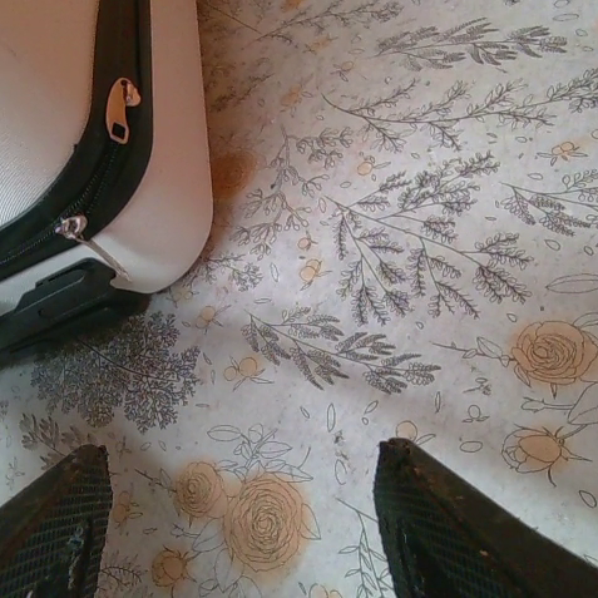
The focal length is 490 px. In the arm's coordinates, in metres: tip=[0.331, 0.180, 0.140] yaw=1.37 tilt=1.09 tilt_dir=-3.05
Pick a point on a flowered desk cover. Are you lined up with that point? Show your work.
Flowered desk cover: pixel (413, 272)
Where the gripper would land, going straight down: (404, 529)
Error right in the picture ≈ 0.026 m
Error up in the picture ≈ 0.111 m
Picture right, in the arm's axes = (cos(yaw), sin(yaw)) = (cos(1.37), sin(1.37)) = (0.199, 0.980)
Picture up, in the arm's axes = (-sin(yaw), cos(yaw)) = (-0.980, 0.199)
Move = error right × picture right + error up × picture up = 0.026 × (0.199, 0.980) + 0.111 × (-0.980, 0.199) = (-0.104, 0.048) m
Target = tip + move = (0.331, 0.180) + (-0.104, 0.048) = (0.227, 0.228) m
Length of the move = √((-0.104)² + 0.048²) = 0.115 m
Lined up (within 0.02 m)? 0.115 ≥ 0.02, so no
